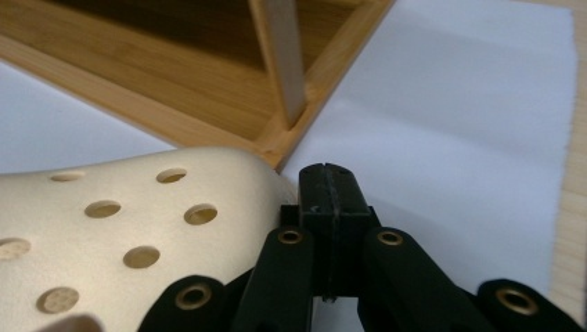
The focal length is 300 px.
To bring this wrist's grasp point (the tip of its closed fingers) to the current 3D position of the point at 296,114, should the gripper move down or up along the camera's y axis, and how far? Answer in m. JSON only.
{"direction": "up", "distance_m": 0.038}

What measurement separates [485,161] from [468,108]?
0.04m

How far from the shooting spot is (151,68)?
0.22 metres

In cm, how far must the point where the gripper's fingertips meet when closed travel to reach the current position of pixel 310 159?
5.7

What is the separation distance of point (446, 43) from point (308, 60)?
0.09 meters

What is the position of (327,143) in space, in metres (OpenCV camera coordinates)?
(0.020, -0.014, 0.173)

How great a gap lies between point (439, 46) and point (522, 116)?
0.07 meters

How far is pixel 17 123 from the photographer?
216 mm

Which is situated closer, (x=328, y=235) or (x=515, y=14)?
(x=328, y=235)

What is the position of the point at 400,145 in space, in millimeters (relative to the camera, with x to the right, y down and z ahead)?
(60, -12, 166)

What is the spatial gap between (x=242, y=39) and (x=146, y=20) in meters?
0.10

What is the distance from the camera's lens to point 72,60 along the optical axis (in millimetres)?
240

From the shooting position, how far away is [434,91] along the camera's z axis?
0.18 metres

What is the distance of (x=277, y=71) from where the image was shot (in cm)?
13.5

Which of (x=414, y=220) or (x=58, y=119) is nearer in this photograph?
(x=414, y=220)

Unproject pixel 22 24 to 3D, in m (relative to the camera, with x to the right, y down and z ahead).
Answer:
(-0.250, -0.133, 0.277)

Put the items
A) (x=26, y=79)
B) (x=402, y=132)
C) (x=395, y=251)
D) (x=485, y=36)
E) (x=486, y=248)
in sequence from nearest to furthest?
(x=395, y=251)
(x=486, y=248)
(x=402, y=132)
(x=485, y=36)
(x=26, y=79)

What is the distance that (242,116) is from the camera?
0.609ft

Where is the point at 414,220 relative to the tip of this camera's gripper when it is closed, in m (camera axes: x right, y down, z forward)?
(0.050, 0.018, 0.032)

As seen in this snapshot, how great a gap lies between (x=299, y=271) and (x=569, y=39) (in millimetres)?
237

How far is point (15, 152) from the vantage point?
201mm

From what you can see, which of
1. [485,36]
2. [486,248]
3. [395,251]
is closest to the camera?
[395,251]

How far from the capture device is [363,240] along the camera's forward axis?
0.07 metres

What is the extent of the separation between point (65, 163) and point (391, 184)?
0.654ft

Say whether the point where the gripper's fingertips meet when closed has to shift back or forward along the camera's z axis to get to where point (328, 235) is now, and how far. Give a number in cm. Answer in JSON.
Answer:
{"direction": "back", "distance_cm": 3.4}

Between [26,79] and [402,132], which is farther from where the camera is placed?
[26,79]

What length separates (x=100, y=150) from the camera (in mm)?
193
